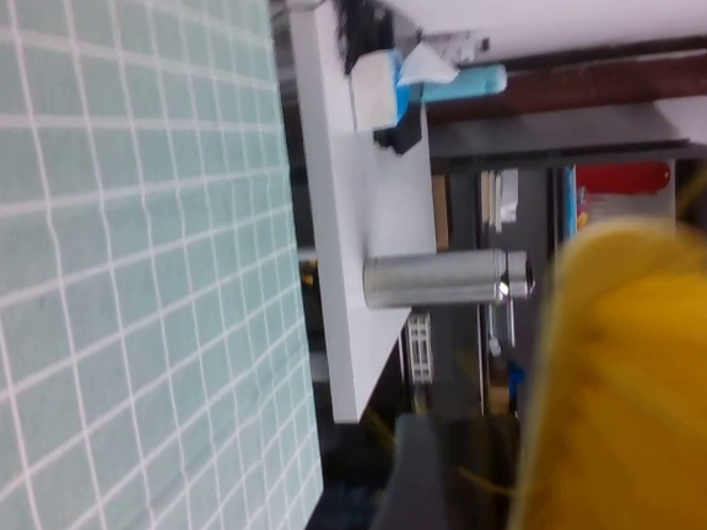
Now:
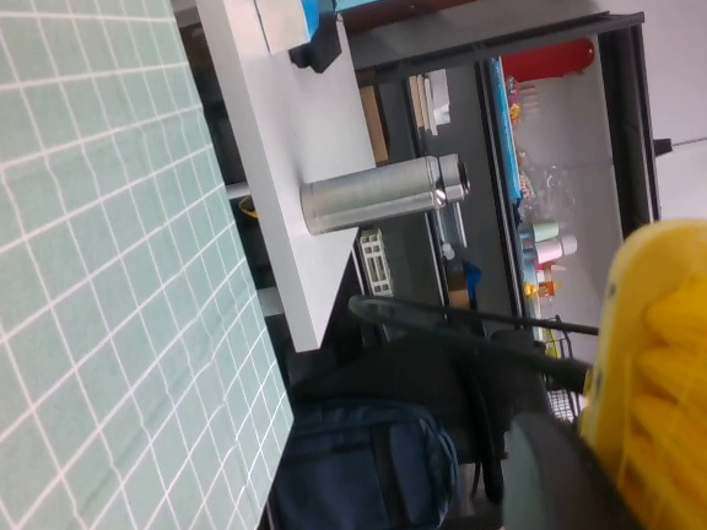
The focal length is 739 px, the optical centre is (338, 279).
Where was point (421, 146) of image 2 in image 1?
[483, 240]
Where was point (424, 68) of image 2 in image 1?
[497, 166]
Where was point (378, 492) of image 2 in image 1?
out of view
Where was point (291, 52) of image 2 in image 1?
[376, 132]
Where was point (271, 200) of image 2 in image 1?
[336, 268]
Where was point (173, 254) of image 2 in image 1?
[239, 303]
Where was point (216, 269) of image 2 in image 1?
[276, 325]
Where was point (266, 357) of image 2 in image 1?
[308, 423]
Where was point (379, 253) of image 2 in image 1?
[425, 337]
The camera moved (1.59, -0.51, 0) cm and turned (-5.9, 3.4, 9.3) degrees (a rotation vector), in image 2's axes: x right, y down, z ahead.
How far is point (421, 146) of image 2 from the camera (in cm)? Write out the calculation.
Match in image 1: (483, 240)
Lens distortion: small
Without the rotation = (483, 240) rotated by (5.9, -3.4, -9.3) degrees = (425, 144)
Shift in x = 425 - 421 = 4 px, too small to triangulate
Depth by eye ≈ 262.2 cm
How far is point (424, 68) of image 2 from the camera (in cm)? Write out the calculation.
Match in image 1: (497, 166)
Lens distortion: small
Without the rotation = (497, 166) rotated by (5.9, -3.4, -9.3) degrees = (428, 67)
Shift in x = 428 - 424 = 4 px, too small to triangulate
Depth by eye ≈ 252.7 cm
